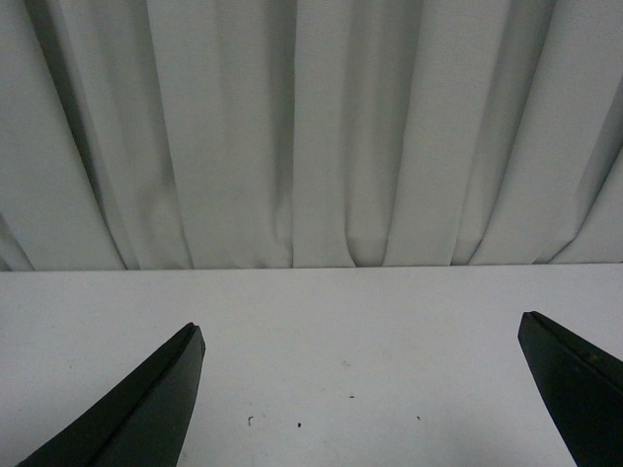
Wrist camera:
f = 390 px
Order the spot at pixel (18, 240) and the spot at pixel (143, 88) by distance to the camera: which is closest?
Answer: the spot at pixel (143, 88)
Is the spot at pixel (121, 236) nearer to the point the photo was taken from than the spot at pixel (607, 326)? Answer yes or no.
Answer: no
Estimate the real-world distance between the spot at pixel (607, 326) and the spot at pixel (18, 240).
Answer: 78.1 centimetres
